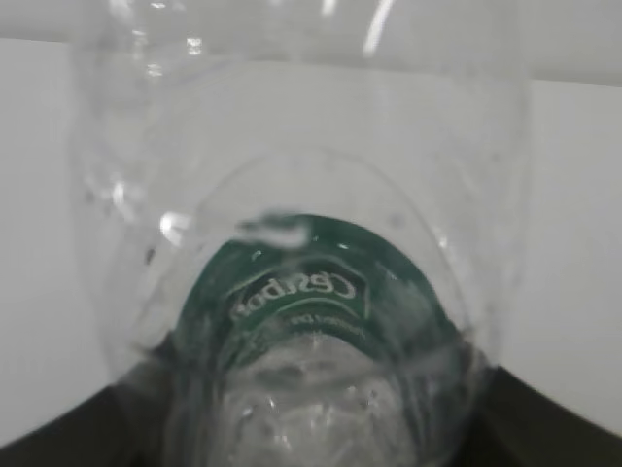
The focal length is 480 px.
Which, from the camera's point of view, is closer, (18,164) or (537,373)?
(537,373)

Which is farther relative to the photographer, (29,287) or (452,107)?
(452,107)

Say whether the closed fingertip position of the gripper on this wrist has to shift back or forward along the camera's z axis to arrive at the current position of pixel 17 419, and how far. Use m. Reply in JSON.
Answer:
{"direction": "forward", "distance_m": 0.032}

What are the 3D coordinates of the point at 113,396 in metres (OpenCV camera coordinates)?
(-0.032, 0.029, 0.076)

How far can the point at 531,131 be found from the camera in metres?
0.298

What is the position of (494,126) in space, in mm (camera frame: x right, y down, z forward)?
(118, -58, 314)

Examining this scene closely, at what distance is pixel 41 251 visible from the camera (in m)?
0.213

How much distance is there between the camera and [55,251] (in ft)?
0.699

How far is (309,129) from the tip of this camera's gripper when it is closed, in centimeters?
20.7

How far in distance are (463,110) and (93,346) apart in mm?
268

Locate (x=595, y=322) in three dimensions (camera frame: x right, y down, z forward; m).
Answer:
(0.106, 0.040, 0.181)

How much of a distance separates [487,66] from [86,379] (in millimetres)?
324

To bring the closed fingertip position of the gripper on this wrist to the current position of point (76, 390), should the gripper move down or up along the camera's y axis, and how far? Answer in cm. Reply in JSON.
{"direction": "down", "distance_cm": 3.3}

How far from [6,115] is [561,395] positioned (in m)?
0.345

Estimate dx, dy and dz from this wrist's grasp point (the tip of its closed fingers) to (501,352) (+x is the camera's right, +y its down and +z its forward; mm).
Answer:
(69, 24, 51)

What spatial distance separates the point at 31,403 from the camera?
0.516 feet

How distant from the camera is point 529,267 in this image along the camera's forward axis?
0.204 m

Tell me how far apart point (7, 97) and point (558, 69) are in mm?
392

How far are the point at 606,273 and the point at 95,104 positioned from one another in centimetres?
31.4

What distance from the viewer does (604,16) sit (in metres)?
0.319

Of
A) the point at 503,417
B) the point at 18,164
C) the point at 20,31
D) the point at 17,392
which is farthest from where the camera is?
the point at 20,31

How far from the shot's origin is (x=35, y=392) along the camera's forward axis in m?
0.160

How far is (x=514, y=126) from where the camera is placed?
310 millimetres

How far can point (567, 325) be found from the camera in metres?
0.180

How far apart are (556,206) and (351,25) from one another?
0.672 ft

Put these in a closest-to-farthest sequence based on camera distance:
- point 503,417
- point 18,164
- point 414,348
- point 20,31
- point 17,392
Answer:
point 503,417
point 414,348
point 17,392
point 18,164
point 20,31

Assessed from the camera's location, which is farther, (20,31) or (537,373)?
(20,31)
